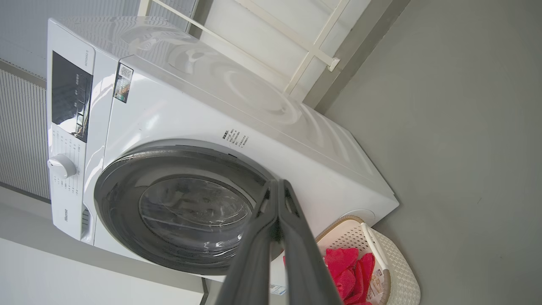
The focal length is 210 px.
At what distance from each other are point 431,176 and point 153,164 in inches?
25.82

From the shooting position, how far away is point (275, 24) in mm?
1063

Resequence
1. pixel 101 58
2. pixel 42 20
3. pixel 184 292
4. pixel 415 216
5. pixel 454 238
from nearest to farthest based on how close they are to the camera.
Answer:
pixel 101 58 < pixel 454 238 < pixel 415 216 < pixel 42 20 < pixel 184 292

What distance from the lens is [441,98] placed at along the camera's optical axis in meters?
0.59

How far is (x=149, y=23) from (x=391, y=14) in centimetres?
103.3

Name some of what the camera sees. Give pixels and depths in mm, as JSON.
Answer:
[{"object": "control panel", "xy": [70, 101], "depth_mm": 388}]

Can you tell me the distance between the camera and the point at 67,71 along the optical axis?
361 mm

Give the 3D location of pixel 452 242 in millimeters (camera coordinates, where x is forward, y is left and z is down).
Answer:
(421, -387, 155)

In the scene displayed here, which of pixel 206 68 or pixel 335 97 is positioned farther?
pixel 335 97

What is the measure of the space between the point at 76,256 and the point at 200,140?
6.472 ft

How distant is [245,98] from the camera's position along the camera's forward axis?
529 millimetres

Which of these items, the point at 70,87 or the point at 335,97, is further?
the point at 335,97

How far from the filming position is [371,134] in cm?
80.9

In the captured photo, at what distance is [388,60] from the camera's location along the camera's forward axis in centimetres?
90.1

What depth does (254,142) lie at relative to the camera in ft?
1.40

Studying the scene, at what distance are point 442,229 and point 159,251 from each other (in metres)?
0.73

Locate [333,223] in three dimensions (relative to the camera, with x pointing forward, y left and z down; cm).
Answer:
(55.7, -17.1, 14.7)

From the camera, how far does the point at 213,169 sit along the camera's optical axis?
418 mm
